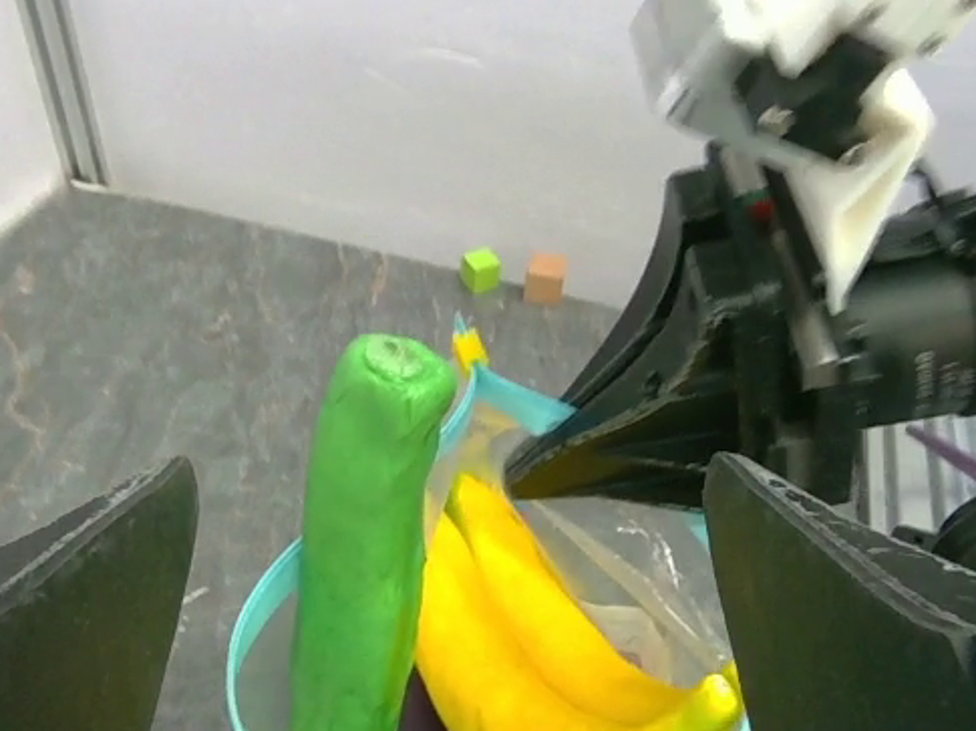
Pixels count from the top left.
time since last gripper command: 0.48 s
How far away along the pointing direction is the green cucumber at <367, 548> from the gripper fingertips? 2.6 centimetres
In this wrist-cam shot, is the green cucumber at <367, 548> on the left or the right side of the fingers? left
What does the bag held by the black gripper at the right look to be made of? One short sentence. It looks like clear plastic with a teal edge.
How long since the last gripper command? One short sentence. The last gripper command was 0.48 s ago.
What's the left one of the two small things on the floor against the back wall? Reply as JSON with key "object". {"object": "green cube"}
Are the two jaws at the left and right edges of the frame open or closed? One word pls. Open
